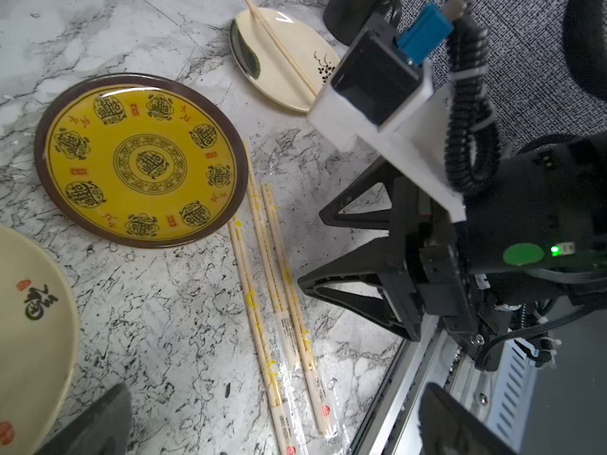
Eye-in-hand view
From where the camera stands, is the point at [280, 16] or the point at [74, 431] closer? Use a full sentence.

Of the point at [280, 16] and the point at [74, 431], the lower depth value goes to the point at [74, 431].

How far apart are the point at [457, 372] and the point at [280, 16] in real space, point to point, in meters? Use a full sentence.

The point at [280, 16] lies at a distance from the point at [457, 372] of about 0.411 m.

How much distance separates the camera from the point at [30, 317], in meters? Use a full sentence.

The point at [30, 317] lies at roughly 0.145 m from the camera.

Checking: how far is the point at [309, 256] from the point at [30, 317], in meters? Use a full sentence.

Between the point at [309, 256] and the point at [30, 317], the distance is 0.197 m.

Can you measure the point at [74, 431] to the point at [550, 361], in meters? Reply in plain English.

Straight-line distance, the point at [74, 431] to the point at [550, 361]: 0.451 m.

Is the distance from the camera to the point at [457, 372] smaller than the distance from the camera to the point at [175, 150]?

No

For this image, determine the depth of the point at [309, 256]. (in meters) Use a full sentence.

The point at [309, 256] has a depth from the camera of 0.258 m.

